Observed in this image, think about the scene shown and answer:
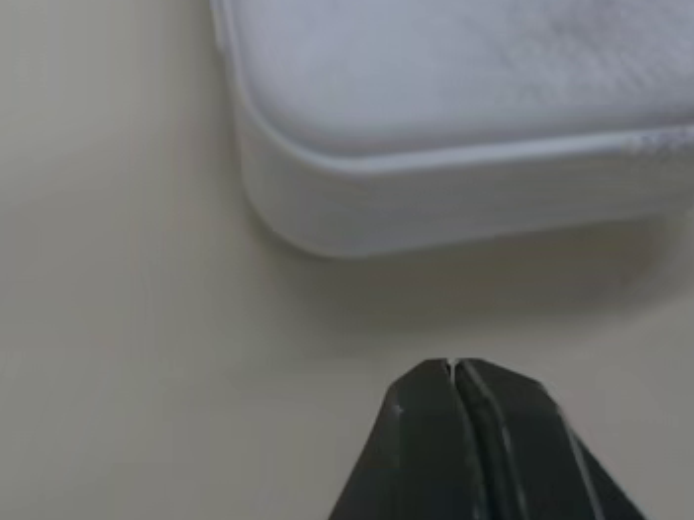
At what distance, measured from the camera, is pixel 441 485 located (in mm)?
64

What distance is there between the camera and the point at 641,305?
0.122m

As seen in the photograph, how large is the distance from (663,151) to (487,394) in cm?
4.7

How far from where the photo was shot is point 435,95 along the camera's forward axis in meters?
0.098

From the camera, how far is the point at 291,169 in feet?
0.327

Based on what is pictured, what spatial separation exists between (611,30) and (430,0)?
2.4 cm

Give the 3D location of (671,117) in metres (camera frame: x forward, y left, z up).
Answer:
(0.101, -0.042, 0.018)

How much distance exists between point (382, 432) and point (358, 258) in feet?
0.134

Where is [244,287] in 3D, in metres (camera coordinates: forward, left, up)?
(0.116, 0.015, -0.004)

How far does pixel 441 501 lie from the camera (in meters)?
0.063

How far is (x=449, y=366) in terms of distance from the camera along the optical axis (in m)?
0.086

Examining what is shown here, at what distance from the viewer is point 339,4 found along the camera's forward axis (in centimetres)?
10.4

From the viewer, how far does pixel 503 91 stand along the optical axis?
98 mm

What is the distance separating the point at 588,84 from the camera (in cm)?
10.0

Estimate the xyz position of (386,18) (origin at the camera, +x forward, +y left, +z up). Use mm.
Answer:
(103, -5, 31)
